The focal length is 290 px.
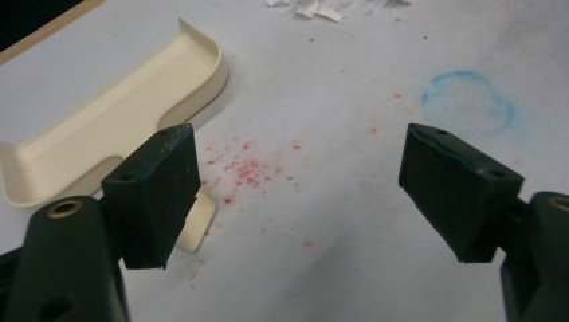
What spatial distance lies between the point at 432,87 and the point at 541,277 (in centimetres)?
14.2

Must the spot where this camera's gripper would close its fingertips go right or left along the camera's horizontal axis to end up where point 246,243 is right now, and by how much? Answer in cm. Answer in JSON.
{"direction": "left", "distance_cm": 2.5}

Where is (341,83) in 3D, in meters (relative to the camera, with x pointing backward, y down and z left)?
(-0.194, -0.052, -0.038)

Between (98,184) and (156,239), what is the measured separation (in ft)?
0.472

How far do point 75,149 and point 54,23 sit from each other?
0.912 ft

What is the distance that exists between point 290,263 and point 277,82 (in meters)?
0.125

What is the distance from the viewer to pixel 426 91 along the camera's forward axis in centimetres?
17.5

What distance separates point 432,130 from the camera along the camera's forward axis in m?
0.097

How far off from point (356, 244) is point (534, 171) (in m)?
0.092

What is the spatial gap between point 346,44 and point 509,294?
0.184m

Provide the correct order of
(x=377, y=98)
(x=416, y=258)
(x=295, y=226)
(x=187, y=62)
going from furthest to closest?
(x=187, y=62) → (x=377, y=98) → (x=295, y=226) → (x=416, y=258)

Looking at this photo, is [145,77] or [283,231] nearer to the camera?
[283,231]

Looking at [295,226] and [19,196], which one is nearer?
[295,226]

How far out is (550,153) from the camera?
0.461 feet

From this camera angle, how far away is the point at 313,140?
6.93 inches

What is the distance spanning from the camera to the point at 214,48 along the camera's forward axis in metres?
0.222

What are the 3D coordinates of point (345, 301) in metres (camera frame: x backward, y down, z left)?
(-0.129, 0.062, -0.027)

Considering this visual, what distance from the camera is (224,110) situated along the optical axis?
0.206 meters

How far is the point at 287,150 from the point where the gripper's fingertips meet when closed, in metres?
0.069

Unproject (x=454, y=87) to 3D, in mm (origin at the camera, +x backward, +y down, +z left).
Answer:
(-171, -44, -100)

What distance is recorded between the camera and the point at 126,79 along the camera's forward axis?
25.1 cm

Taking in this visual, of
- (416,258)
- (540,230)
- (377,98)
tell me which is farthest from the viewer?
(377,98)

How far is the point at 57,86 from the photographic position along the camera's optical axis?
0.275 metres

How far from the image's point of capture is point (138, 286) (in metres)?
0.155

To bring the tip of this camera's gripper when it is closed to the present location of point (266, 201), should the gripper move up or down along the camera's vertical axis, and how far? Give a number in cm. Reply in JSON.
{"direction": "down", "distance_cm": 2.7}

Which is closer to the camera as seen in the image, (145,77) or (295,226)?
(295,226)

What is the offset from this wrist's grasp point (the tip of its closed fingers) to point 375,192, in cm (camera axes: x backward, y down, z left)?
(-4.3, 2.1, -4.2)
